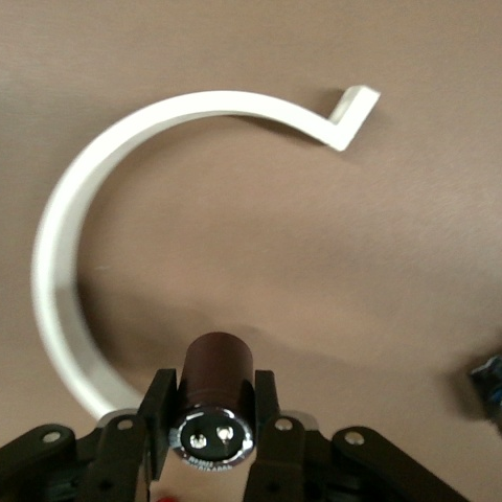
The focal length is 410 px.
Q: Counting the capacitor and the white curved clip, how many lie further right in the image than the white curved clip: one or none?
A: one
Q: If the white curved clip were pushed sideways until it fit snugly against the capacitor, which way would it travel in the photo, left or right?
A: right
